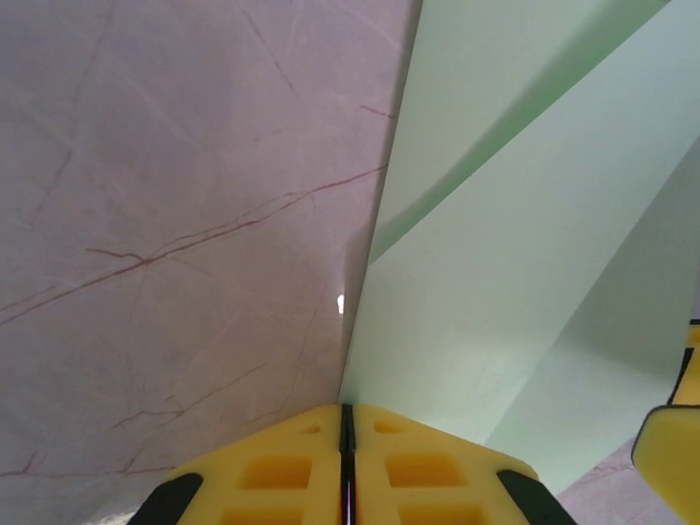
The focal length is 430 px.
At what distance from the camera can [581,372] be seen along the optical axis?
130 mm

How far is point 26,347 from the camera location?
0.203 feet

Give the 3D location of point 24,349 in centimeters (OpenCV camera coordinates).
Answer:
(-4.7, 1.2, 6.2)

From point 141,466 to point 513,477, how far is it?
63 mm

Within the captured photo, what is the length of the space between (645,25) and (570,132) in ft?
0.10

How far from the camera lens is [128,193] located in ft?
0.20

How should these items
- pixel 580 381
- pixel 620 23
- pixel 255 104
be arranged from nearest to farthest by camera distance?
pixel 255 104 < pixel 620 23 < pixel 580 381

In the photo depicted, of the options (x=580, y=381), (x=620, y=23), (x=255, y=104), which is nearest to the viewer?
(x=255, y=104)

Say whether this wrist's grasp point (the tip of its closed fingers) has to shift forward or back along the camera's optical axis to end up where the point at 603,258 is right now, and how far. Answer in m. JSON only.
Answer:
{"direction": "forward", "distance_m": 0.023}

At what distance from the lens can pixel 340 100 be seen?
2.72 inches

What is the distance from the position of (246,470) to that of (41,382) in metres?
0.03

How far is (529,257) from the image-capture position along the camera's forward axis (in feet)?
0.34

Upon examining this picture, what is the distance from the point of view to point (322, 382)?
8.8 centimetres

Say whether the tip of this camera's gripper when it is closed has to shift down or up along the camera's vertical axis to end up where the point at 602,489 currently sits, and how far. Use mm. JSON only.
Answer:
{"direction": "down", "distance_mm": 53}

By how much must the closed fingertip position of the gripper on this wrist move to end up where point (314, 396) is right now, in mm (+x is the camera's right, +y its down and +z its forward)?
(-7, -8, -5)

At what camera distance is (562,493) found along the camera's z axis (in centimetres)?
15.2

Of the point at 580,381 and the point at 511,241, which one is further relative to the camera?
the point at 580,381

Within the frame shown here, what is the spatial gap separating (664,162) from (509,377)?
7.1cm

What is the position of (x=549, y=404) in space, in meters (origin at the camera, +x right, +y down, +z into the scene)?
(0.062, 0.042, 0.128)

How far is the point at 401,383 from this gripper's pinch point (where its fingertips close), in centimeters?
1.5

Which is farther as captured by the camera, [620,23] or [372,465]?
[620,23]

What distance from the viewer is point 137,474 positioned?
7.7 cm

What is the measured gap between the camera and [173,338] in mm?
71

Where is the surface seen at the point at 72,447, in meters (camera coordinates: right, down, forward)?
(-0.045, 0.030, 0.070)

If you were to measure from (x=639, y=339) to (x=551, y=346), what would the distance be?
0.126ft

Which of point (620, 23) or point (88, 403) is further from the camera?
point (620, 23)
